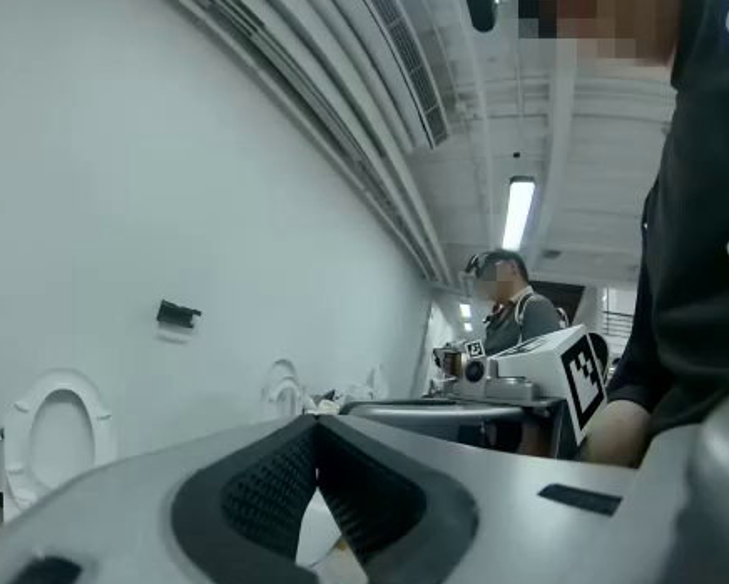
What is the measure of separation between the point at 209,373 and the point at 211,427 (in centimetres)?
33.6

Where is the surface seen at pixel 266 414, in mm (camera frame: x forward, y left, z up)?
(1083, 454, -597)

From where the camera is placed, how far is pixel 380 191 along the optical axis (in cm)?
243.9

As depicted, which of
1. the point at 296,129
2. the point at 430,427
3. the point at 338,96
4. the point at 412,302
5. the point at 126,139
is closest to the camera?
the point at 430,427

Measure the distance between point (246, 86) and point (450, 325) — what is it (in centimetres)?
604.1

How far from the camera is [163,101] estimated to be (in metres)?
0.742

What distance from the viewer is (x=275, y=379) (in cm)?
119.6

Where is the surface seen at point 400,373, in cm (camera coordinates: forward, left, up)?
(387.3, -57.8, -126.6)

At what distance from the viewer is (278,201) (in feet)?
4.749

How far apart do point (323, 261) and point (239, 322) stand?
831mm

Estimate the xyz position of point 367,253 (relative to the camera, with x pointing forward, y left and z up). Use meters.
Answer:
(2.523, -0.030, 0.384)

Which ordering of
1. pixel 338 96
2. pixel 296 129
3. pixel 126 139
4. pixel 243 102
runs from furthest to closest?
1. pixel 296 129
2. pixel 338 96
3. pixel 243 102
4. pixel 126 139

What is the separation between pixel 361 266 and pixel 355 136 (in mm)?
1199

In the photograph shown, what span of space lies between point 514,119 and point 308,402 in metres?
2.436

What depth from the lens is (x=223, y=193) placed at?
1109mm

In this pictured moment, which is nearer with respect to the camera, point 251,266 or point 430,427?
point 430,427

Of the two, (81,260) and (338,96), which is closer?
(81,260)

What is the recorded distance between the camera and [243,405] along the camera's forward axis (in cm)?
133.6

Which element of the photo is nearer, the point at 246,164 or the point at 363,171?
the point at 246,164

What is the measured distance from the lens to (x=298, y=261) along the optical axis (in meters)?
1.661

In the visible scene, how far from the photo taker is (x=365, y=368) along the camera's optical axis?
2756mm

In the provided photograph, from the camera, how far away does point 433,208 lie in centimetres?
289.8

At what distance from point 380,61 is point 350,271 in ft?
5.243
